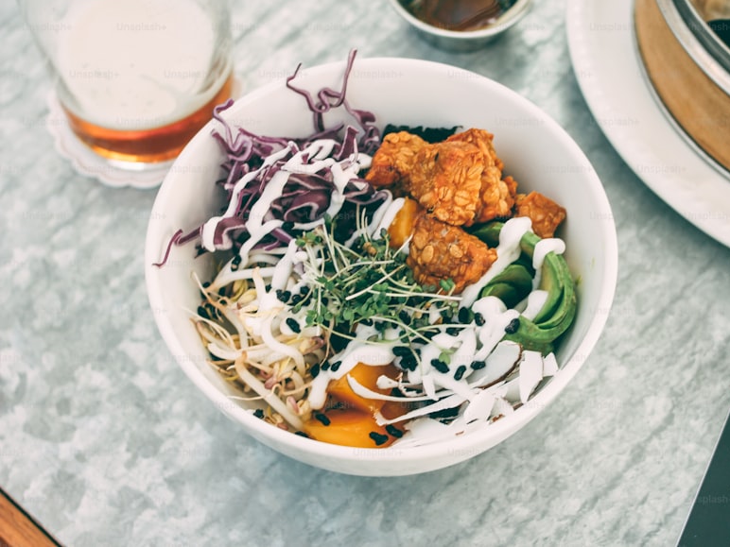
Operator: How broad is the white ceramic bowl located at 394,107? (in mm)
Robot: That'd be about 158mm.
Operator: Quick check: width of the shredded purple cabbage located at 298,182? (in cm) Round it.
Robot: Looks like 6cm.
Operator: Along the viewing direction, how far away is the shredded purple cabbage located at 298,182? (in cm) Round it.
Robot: Depth: 40cm.
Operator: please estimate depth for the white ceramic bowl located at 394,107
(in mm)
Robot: It's roughly 420mm from the lens.
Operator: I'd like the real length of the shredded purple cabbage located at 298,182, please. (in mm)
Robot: Best guess, 91mm.
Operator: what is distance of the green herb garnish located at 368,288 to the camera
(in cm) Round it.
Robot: Roughly 38cm.
